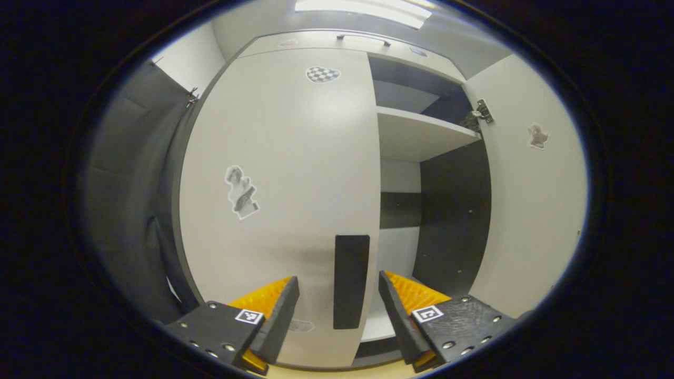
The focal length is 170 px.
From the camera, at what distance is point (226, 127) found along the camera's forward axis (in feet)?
0.566

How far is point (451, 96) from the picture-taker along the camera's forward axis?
0.278m

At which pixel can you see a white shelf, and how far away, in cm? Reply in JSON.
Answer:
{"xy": [421, 131], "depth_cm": 28.1}

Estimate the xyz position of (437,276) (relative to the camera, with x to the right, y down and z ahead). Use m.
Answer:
(0.282, 0.265, 0.347)

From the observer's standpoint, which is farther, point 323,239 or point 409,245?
point 409,245

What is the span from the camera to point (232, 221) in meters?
0.166

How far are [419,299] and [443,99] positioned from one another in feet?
1.564

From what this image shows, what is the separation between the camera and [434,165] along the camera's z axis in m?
0.405

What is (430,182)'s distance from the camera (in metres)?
0.422

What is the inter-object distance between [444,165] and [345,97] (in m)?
0.322

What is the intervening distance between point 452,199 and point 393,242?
222 mm

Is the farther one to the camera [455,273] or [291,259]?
[455,273]

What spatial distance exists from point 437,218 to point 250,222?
1.411 ft

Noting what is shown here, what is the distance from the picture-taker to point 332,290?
0.172m

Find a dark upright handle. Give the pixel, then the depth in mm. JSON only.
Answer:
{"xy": [351, 280], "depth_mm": 131}

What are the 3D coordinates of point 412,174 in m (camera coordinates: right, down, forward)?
(0.241, -0.061, 0.488)

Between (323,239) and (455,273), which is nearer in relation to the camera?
(323,239)

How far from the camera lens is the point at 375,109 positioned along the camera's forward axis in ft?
0.665

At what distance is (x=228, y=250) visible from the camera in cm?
16.2
